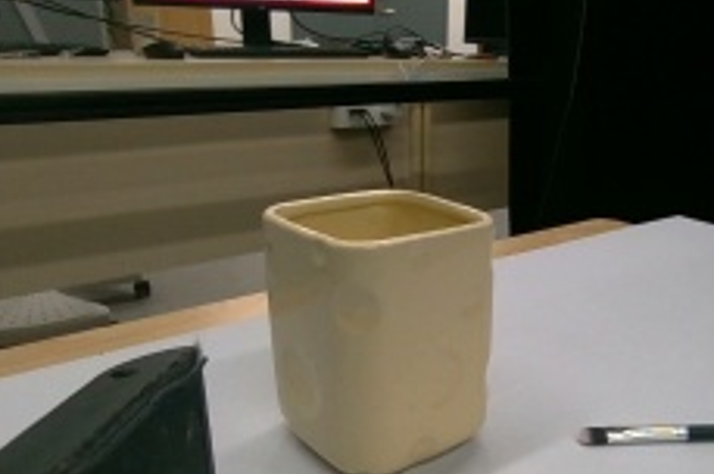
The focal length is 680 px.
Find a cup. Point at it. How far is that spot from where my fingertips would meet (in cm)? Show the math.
Where the fingertips would meet: at (513, 375), depth ≈ 11.4 cm
Cup: at (378, 332), depth ≈ 26.8 cm
Forward = object depth − fingertip depth = 26.8 − 11.4 = 15.4 cm
Right of the fingertips ≈ -4.0 cm
Down from the fingertips ≈ -0.7 cm
Distance = √(forward² + right² + down²) = √(15.4² + (-4.0)² + (-0.7)²) = 15.9 cm
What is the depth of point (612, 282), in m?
0.557
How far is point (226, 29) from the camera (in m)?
1.881
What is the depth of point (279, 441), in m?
0.331
